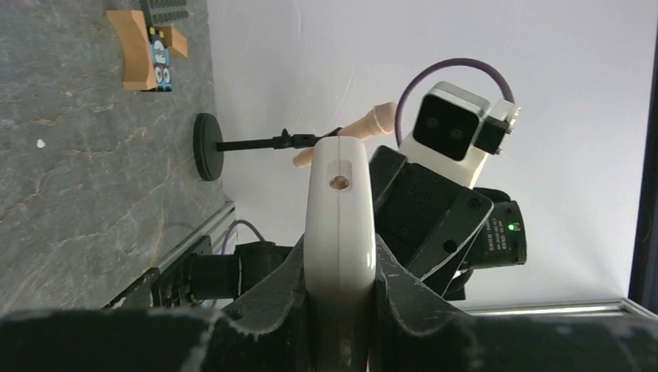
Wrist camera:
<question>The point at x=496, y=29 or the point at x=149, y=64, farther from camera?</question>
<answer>the point at x=496, y=29</answer>
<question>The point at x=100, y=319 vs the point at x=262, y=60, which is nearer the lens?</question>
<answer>the point at x=100, y=319</answer>
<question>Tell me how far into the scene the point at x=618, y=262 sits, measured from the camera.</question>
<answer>86.5 cm</answer>
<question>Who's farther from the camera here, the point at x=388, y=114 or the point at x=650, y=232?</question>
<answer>the point at x=650, y=232</answer>
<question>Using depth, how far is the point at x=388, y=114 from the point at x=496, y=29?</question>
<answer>38.1 cm</answer>
